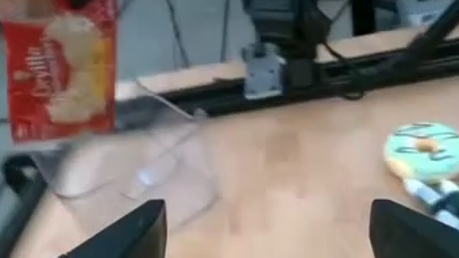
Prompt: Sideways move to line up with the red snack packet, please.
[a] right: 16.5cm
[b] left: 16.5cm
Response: b

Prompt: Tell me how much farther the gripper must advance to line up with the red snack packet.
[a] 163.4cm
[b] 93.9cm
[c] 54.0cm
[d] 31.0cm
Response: d

